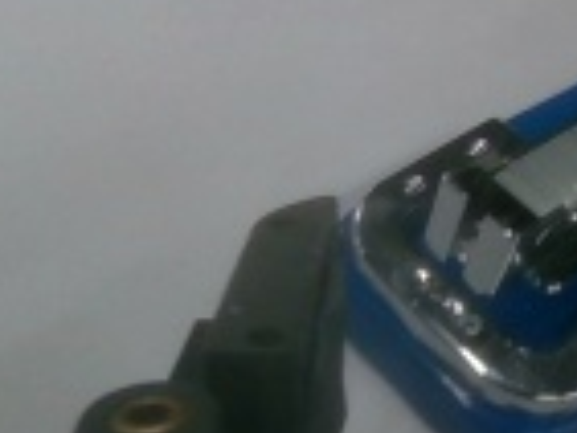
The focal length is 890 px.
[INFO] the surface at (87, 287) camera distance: 16 cm
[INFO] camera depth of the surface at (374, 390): 15 cm
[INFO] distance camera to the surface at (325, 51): 21 cm
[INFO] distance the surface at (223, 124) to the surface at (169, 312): 5 cm
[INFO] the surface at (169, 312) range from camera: 16 cm
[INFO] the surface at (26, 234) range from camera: 17 cm
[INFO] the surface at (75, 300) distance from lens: 16 cm
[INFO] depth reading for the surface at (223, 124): 19 cm
